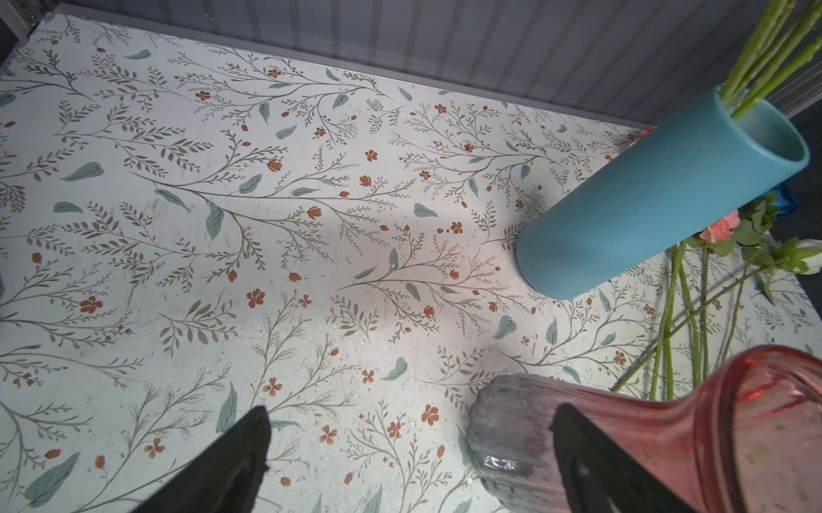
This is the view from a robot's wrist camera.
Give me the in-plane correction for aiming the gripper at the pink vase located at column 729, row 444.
right by 0.102 m / down by 0.004 m
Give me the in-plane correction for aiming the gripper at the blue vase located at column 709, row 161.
right by 0.192 m / up by 0.056 m
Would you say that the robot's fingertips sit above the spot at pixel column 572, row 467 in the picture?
yes
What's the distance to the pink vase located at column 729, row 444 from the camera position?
approximately 0.092 m
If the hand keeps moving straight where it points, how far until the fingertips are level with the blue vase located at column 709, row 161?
approximately 0.128 m
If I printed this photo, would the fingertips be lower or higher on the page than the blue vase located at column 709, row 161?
lower
